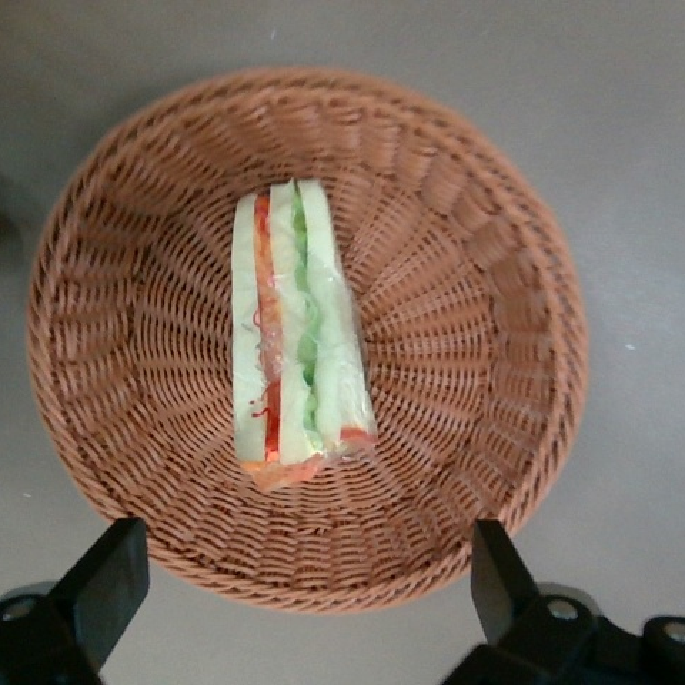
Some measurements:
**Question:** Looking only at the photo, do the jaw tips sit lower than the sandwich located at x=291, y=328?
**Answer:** Yes

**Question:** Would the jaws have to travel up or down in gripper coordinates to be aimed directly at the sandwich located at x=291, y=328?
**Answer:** Up

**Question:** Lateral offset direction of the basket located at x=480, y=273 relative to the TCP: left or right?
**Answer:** Right

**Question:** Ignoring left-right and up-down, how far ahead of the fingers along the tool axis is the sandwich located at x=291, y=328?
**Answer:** 8.3 cm

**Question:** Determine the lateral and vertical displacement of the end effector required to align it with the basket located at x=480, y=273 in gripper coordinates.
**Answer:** Right 8.2 cm; up 7.0 cm

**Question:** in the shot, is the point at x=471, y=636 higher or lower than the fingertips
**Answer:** Lower

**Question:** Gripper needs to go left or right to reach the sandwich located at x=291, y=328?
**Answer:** Left

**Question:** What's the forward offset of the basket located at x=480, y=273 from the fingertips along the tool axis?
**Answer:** 15.7 cm

